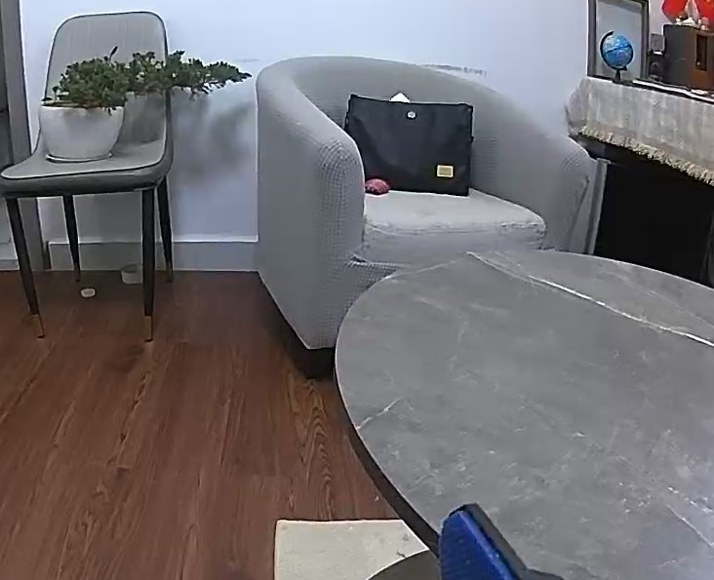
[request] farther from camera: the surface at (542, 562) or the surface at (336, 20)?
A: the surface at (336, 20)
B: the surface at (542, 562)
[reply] A
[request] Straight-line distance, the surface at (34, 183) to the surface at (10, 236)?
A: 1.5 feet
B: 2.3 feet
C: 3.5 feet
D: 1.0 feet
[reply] C
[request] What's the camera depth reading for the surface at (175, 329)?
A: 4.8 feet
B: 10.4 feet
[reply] A
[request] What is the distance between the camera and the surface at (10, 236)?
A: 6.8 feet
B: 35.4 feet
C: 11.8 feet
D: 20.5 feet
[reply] A
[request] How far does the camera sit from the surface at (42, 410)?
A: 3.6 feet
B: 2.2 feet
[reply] A
